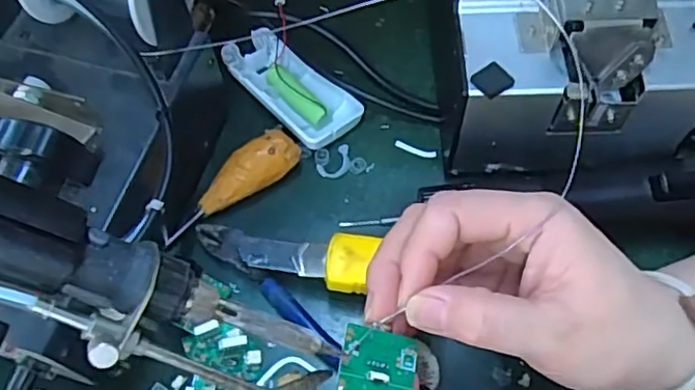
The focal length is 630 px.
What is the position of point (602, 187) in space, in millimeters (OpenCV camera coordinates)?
(135, -4, 333)

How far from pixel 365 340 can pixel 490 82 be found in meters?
0.136

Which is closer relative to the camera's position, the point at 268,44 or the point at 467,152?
the point at 467,152

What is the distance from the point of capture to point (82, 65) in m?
0.327

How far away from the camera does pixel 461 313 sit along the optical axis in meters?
0.233

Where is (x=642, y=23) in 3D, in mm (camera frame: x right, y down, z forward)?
(135, -79, 288)

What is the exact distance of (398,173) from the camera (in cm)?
37.3

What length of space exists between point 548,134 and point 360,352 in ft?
0.532

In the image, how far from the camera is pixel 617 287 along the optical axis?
24.6cm

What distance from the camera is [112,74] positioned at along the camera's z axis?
12.73 inches

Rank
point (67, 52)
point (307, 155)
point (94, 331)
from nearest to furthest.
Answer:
point (94, 331) < point (67, 52) < point (307, 155)

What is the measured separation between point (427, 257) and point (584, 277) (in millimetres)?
61

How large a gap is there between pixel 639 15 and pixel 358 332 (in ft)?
0.633

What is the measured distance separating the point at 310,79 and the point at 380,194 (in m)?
0.090

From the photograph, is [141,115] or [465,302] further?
[141,115]

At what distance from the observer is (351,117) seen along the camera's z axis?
0.383 meters

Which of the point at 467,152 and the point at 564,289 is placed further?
the point at 467,152

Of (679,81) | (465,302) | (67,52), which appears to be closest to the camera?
(465,302)

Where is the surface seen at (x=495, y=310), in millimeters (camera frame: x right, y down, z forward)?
(55, 43, 234)

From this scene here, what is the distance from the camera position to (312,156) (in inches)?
14.83

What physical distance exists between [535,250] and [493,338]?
0.133 ft

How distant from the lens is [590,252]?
248 millimetres

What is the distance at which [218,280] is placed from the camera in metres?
0.339
